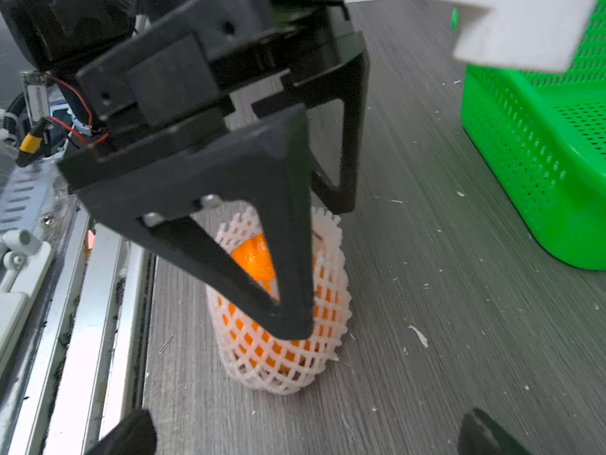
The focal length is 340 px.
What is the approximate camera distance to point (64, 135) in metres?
0.340

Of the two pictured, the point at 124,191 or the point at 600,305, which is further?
the point at 600,305

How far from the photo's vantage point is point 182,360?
0.734 ft

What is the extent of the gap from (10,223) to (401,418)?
1.074 ft

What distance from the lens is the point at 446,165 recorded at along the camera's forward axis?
317 mm

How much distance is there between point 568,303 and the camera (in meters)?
0.231

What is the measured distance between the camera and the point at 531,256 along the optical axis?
0.254 meters

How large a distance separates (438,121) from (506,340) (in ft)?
0.731

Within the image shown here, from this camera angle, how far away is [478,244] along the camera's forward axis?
263mm

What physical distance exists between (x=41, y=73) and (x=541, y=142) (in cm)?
39.8

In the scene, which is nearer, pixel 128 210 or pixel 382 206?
pixel 128 210

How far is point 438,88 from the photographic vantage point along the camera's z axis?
1.298 feet

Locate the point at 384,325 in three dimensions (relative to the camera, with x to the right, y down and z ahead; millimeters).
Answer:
(54, 61, 229)

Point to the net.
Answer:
(280, 348)

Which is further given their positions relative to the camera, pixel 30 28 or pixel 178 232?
pixel 30 28

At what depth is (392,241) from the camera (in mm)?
269

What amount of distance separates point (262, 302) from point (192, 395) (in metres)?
0.125

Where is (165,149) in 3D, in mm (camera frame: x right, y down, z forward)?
(-33, -18, 83)
